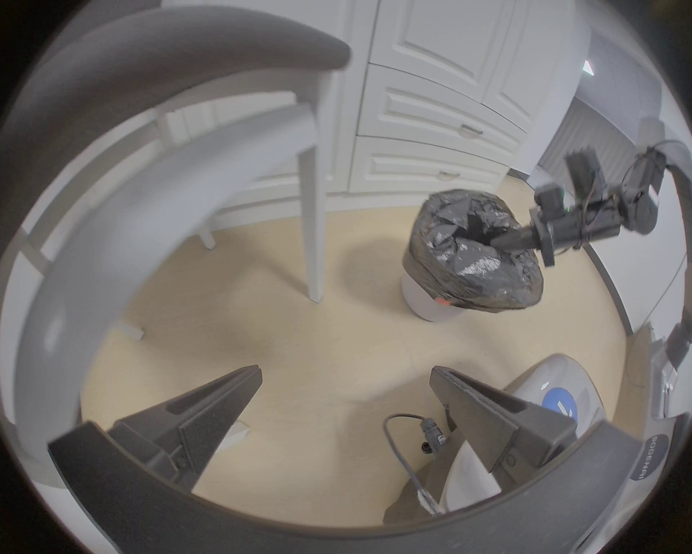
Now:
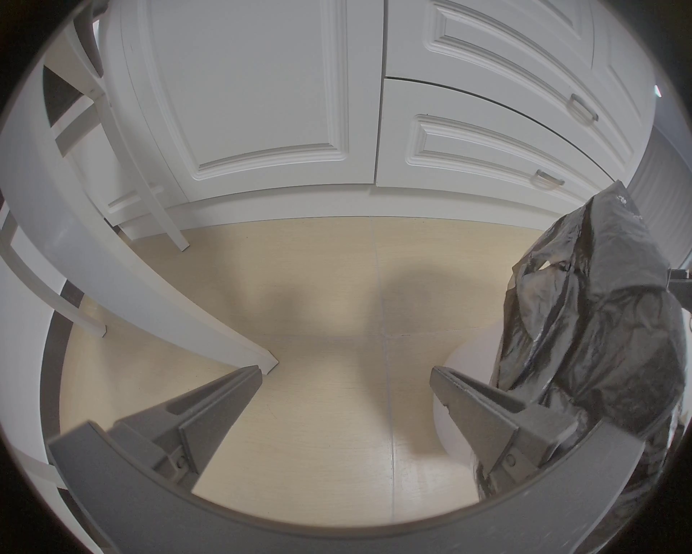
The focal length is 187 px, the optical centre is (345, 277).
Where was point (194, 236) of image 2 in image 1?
[219, 236]
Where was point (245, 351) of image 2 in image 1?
[320, 275]
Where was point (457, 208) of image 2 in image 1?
[394, 200]
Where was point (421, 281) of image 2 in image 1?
[381, 242]
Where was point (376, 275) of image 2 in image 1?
[357, 242]
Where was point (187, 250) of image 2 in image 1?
[215, 248]
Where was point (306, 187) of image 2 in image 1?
[307, 196]
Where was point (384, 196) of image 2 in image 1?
[352, 198]
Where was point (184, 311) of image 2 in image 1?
[321, 243]
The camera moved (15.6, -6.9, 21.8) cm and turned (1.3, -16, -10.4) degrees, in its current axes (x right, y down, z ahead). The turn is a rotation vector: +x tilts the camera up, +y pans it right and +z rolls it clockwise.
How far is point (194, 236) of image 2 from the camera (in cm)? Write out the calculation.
In image 1: (219, 236)
Lens distortion: too large to triangulate
Depth ≈ 38.9 cm
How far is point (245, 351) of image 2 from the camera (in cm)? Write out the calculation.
In image 1: (320, 275)
Lens distortion: too large to triangulate
Depth ≈ 16.4 cm
